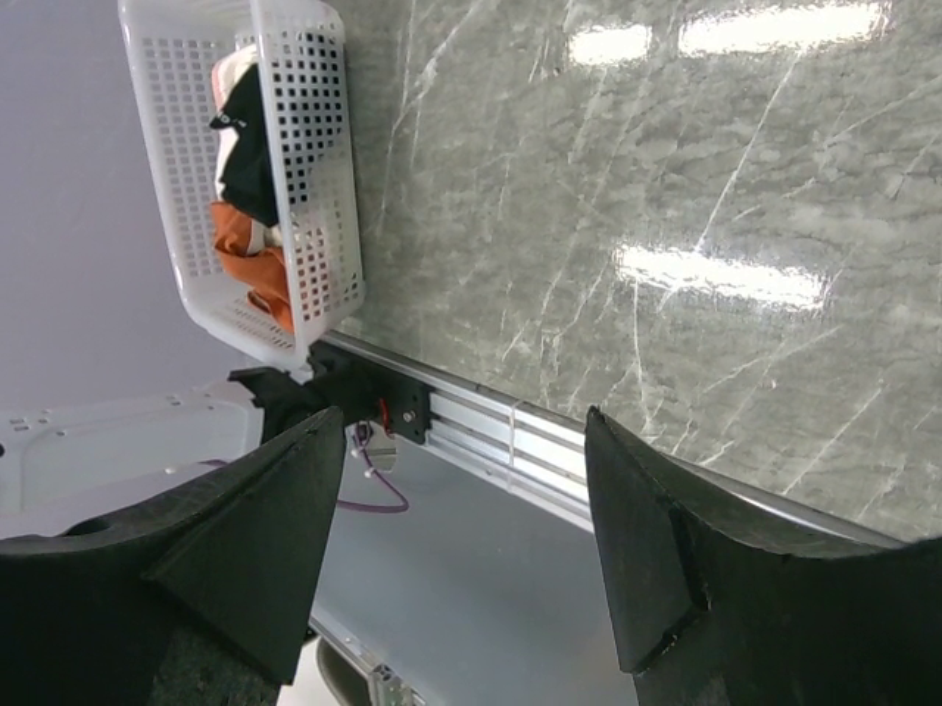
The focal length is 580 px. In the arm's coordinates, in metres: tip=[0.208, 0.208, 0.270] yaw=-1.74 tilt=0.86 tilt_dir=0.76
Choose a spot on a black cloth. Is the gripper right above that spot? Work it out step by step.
Black cloth: pixel (246, 172)
Going straight down, the gripper lands at: (793, 251)
Error right in the image ~ -0.409 m
Error up in the image ~ 0.023 m
Image right, in the arm's axes = (cos(yaw), sin(yaw)) = (cos(-1.74), sin(-1.74)) = (-0.168, -0.986)
Image up, in the arm's axes = (-sin(yaw), cos(yaw)) = (0.986, -0.168)
Move = error right * image right + error up * image up = -0.409 * (-0.168, -0.986) + 0.023 * (0.986, -0.168) = (0.091, 0.399) m
New position = tip + move = (0.208, 0.208) + (0.091, 0.399) = (0.299, 0.607) m
Length of the move = sqrt(0.091**2 + 0.399**2) = 0.409 m
Lined up (within 0.02 m)? 0.409 >= 0.02, so no
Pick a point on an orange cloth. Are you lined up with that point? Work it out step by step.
Orange cloth: pixel (259, 271)
Going straight down, the gripper lands at: (793, 251)
Error right in the image ~ -0.413 m
Error up in the image ~ -0.066 m
Image right, in the arm's axes = (cos(yaw), sin(yaw)) = (cos(-1.74), sin(-1.74)) = (-0.168, -0.986)
Image up, in the arm's axes = (-sin(yaw), cos(yaw)) = (0.986, -0.168)
Move = error right * image right + error up * image up = -0.413 * (-0.168, -0.986) + (-0.066) * (0.986, -0.168) = (0.004, 0.418) m
New position = tip + move = (0.208, 0.208) + (0.004, 0.418) = (0.212, 0.626) m
Length of the move = sqrt(0.004**2 + 0.418**2) = 0.418 m
Lined up (within 0.02 m)? 0.418 >= 0.02, so no
